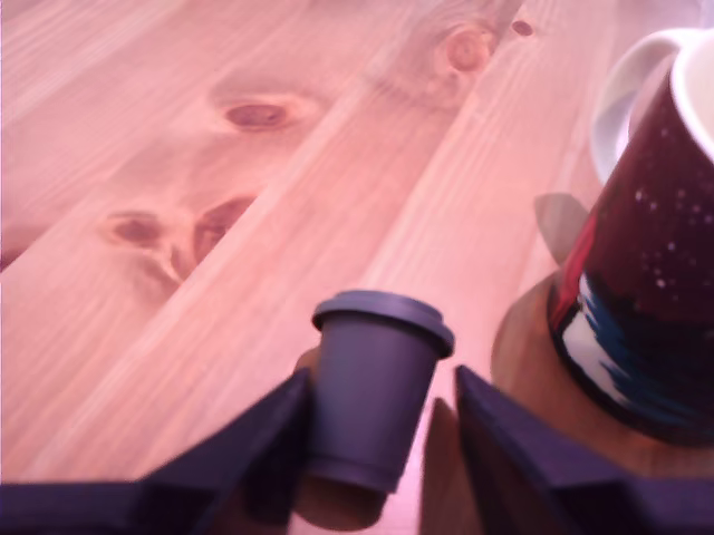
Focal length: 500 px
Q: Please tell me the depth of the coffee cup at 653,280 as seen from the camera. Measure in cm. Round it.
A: 11 centimetres
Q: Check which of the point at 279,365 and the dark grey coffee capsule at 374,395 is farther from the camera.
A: The point at 279,365
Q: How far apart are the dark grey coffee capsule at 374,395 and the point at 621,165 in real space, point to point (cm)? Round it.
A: 8 centimetres
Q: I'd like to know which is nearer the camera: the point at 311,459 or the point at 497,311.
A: The point at 311,459
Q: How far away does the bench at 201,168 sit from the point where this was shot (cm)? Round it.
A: 18 centimetres
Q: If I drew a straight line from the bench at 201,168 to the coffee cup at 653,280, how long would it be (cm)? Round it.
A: 14 centimetres
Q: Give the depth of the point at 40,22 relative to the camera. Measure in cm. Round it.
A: 22 centimetres
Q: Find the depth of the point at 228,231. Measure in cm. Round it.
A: 16 centimetres
